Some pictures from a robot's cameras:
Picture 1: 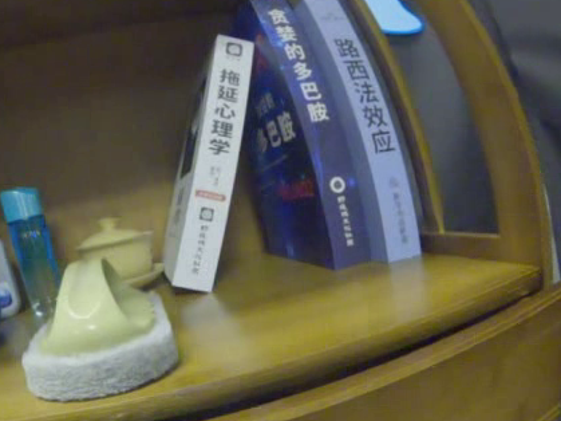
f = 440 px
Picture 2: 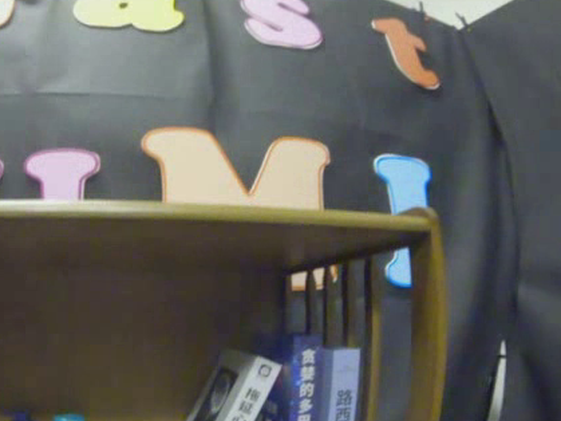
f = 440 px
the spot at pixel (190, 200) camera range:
70.5 centimetres
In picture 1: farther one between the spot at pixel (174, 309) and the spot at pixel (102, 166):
the spot at pixel (102, 166)
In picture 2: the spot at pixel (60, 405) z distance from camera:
51.0 centimetres
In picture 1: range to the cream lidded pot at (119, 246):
38.0 centimetres
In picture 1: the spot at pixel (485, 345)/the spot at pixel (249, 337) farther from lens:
the spot at pixel (249, 337)
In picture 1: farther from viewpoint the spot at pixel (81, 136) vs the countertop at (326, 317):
the spot at pixel (81, 136)
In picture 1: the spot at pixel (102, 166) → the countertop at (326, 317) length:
36.6 centimetres
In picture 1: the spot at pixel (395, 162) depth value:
34.0 centimetres
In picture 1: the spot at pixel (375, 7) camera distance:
70.8 centimetres
